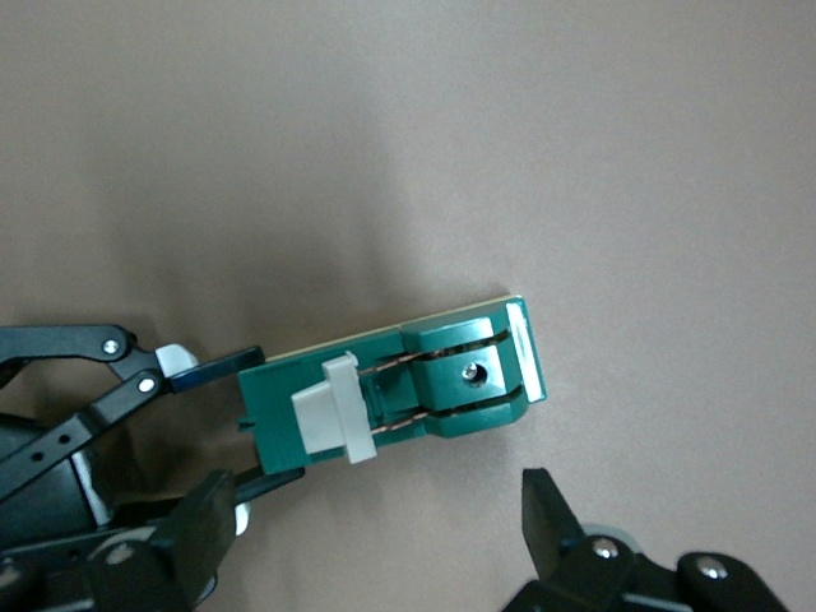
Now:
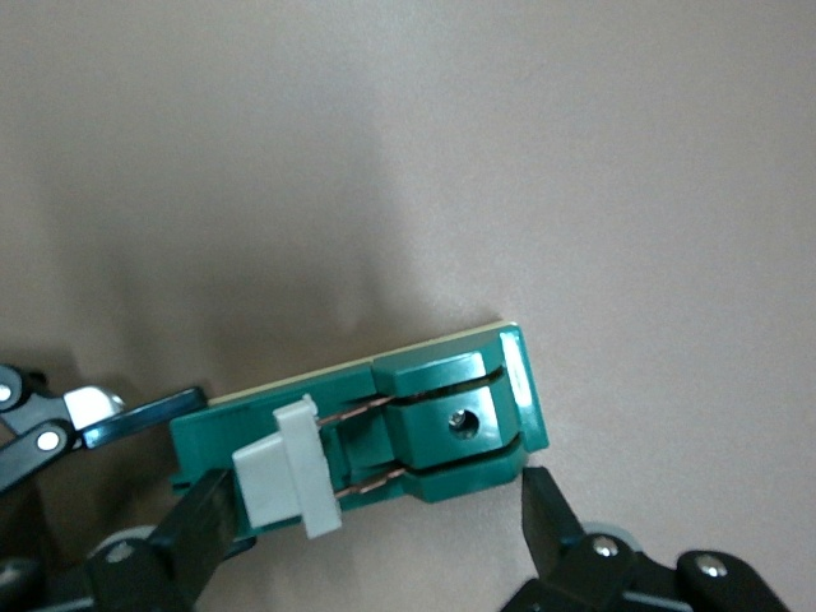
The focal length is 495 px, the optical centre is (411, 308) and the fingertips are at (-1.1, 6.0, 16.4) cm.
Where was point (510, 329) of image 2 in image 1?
[515, 300]
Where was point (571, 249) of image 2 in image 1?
[571, 233]
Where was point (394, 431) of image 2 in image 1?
[418, 382]
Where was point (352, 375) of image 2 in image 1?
[384, 337]
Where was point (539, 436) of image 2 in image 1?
[539, 391]
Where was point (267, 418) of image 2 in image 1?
[315, 370]
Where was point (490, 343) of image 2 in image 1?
[497, 311]
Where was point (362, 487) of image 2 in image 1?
[393, 425]
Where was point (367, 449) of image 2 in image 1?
[396, 397]
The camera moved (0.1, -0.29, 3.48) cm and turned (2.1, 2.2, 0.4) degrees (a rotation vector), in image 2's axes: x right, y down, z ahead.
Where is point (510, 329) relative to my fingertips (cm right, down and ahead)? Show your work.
Match in image 1: (515, 300)
Lens distortion: small
Corrected for the turn = (515, 300) rotated by (-2.1, -2.2, -0.4) degrees = (495, 317)
Disparity in x = 495 − 510 = -15 px
Pixels from centre = 495 − 411 = 84 px
Depth = (focal length × move right − pixels from centre × move ahead) ÷ disparity = (495 × 0.1 − 84 × 3.48) ÷ (-15) = (49.5 − 292.32) ÷ (-15) = -242.82 ÷ (-15) = 16.2 cm
Right of the camera = (x − centre x) × depth ÷ focal length = (510 − 411) × 16.2 ÷ 495 = 3.2 cm
Down from the camera = (y − centre y) × depth ÷ focal length = (329 − 308) × 16.2 ÷ 495 = 0.7 cm
From the fingertips = (right, down, depth) − fingertips = (3.2, 0.7, 16.2) − (-1.1, 6.0, 16.4) = (4.3, -5.3, -0.2) cm
Between the fingers? no
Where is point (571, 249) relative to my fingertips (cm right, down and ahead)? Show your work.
Match in image 1: (571, 233)
Lens distortion: small
Corrected for the turn = (571, 233) rotated by (-2.1, -2.2, -0.4) degrees = (549, 251)
Disparity in x = 549 − 571 = -22 px
Pixels from centre = 549 − 411 = 138 px
Depth = (focal length × move right − pixels from centre × move ahead) ÷ disparity = (495 × 0.1 − 138 × 3.48) ÷ (-22) = (49.5 − 480.24) ÷ (-22) = -430.74 ÷ (-22) = 19.6 cm
Right of the camera = (x − centre x) × depth ÷ focal length = (571 − 411) × 19.6 ÷ 495 = 6.3 cm
Down from the camera = (y − centre y) × depth ÷ focal length = (249 − 308) × 19.6 ÷ 495 = -2.3 cm
From the fingertips = (right, down, depth) − fingertips = (6.3, -2.3, 19.6) − (-1.1, 6.0, 16.4) = (7.4, -8.3, 3.2) cm
Between the fingers? no
